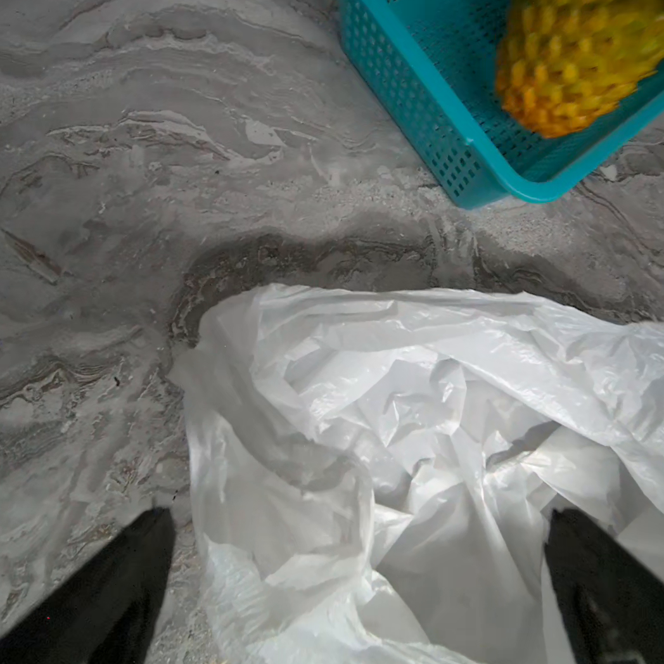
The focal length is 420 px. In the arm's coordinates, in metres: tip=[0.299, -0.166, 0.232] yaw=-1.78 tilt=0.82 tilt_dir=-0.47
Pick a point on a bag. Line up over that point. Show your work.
Bag: pixel (397, 425)
Going straight down, the gripper lands at: (282, 477)
Gap right in the picture ≈ 0.075 m
Gap up in the picture ≈ 0.032 m
Picture right, in the arm's axes = (cos(yaw), sin(yaw)) = (cos(-1.78), sin(-1.78)) = (-0.208, -0.978)
Picture up, in the arm's axes = (-sin(yaw), cos(yaw)) = (0.978, -0.208)
Move = gap right × picture right + gap up × picture up = 0.075 × (-0.208, -0.978) + 0.032 × (0.978, -0.208) = (0.016, -0.080) m
Target = tip + move = (0.299, -0.166) + (0.016, -0.080) = (0.315, -0.246) m
Distance to move = √(0.016² + (-0.080)²) = 0.082 m
Lined up before the move (within 0.02 m)? 0.082 ≥ 0.02, so no
